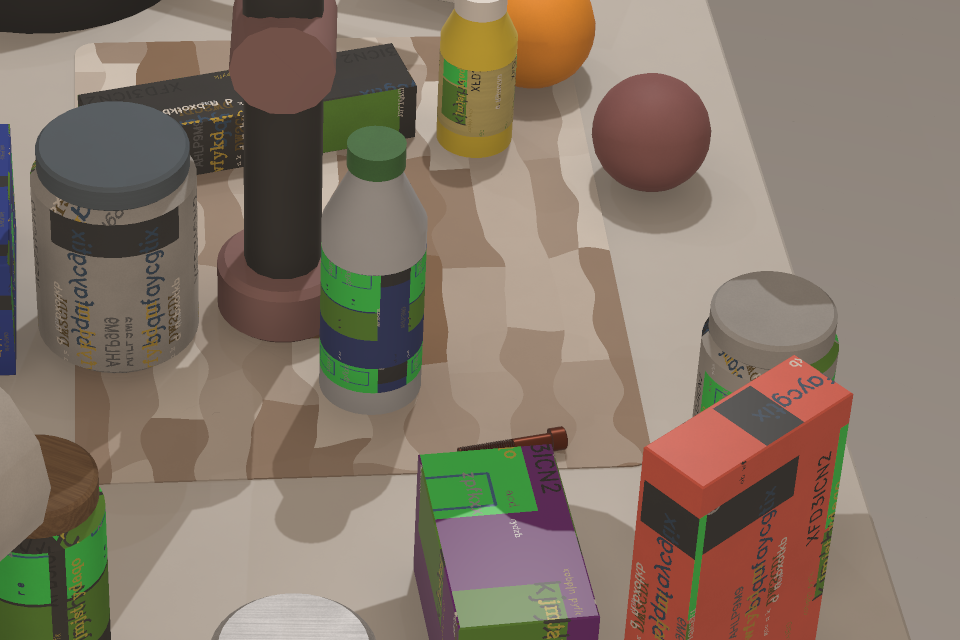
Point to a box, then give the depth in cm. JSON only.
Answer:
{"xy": [499, 548], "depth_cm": 148.3}

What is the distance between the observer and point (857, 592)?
158.2cm

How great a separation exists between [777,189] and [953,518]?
0.507 meters

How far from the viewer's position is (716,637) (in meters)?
1.450

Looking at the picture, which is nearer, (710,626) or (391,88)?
(710,626)

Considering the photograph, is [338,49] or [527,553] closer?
[527,553]

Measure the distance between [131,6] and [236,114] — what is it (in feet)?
0.568

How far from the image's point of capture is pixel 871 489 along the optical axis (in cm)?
291.2

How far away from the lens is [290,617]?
139.5 centimetres

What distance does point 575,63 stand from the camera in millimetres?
1880

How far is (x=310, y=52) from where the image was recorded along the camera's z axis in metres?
1.595

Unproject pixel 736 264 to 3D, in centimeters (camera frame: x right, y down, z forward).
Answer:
(14.4, -3.1, 178.3)

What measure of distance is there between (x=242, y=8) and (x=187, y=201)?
4.11 inches

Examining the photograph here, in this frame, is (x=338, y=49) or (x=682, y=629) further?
(x=338, y=49)

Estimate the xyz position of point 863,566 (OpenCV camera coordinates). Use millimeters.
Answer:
(193, 124, 1596)

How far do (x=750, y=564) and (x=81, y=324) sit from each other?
413 mm

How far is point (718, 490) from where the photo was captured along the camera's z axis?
1382 millimetres

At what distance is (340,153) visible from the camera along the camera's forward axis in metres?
1.847

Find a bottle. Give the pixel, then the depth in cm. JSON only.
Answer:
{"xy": [477, 79], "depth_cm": 181.4}
